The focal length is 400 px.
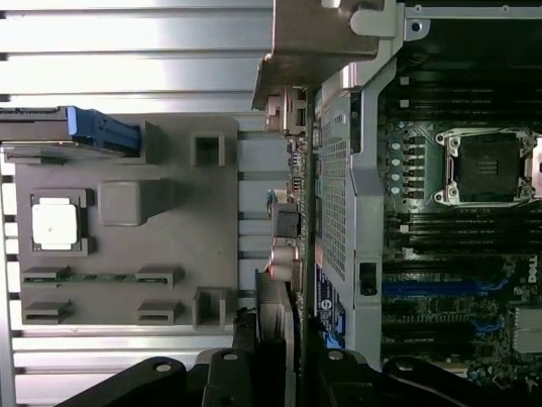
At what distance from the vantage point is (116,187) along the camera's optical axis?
24.6cm

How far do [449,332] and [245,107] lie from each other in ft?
0.975

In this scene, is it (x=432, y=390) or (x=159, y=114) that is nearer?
(x=432, y=390)

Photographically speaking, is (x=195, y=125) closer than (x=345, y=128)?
No

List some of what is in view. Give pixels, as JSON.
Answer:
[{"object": "gpu", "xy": [303, 202]}]

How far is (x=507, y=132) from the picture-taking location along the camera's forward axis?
0.377 metres

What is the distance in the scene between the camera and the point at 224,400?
85 millimetres

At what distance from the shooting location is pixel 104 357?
1.314 feet

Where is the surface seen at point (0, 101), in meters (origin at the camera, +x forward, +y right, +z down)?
(0.383, -0.268, -0.101)

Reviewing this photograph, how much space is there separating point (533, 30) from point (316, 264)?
241mm

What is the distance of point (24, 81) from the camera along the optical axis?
381mm

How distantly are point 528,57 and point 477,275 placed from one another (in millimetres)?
198

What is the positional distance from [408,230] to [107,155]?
27.2 cm

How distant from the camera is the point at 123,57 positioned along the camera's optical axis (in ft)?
1.251

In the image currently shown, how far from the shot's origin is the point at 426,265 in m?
0.384

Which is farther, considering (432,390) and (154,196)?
(154,196)

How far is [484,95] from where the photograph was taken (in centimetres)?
37.4

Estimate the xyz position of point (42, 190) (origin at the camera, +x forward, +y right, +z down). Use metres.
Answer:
(0.371, -0.218, -0.013)
